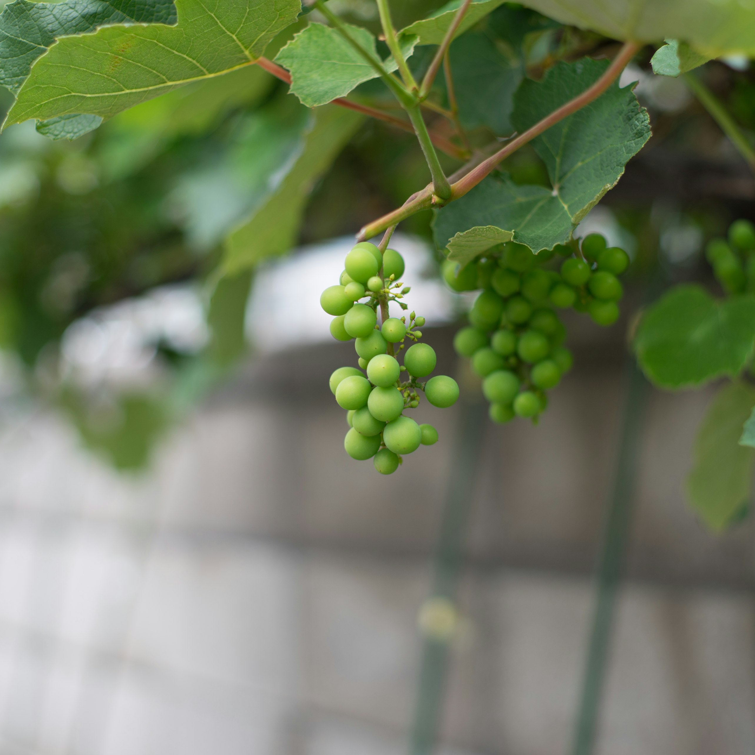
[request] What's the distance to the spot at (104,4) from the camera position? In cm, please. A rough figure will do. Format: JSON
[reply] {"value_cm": 44}
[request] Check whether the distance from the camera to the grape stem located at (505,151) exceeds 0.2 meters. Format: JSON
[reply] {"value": true}
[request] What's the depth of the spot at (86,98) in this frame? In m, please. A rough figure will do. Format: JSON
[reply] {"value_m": 0.42}
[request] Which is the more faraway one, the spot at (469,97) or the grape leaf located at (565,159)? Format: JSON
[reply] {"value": "spot at (469,97)"}
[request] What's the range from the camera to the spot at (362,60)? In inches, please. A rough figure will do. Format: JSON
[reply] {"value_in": 16}
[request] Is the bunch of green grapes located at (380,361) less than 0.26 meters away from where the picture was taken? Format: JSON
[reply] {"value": false}
